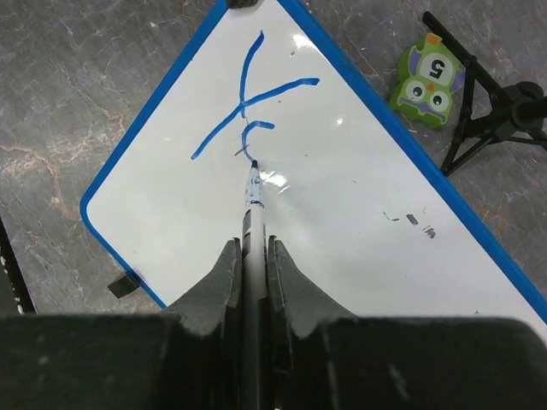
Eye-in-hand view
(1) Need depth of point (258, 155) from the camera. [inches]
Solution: I'd estimate 7.3 in.
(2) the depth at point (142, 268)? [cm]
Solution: The camera is 26.6 cm from point (142, 268).
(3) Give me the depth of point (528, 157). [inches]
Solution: Approximately 13.8 in.
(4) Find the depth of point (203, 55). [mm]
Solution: 172 mm, roughly.
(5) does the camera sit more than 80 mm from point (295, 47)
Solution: yes
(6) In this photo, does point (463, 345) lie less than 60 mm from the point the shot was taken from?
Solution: yes
